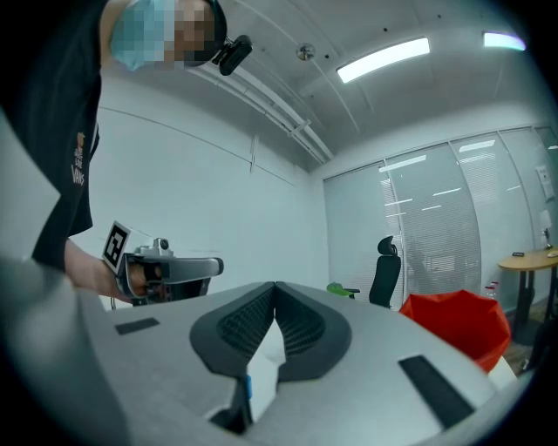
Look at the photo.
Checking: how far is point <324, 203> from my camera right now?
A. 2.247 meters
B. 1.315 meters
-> A
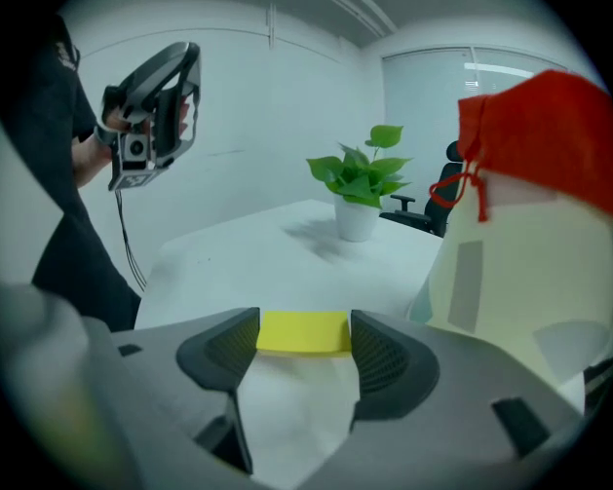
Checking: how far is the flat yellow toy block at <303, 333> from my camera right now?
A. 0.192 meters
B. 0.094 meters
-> B
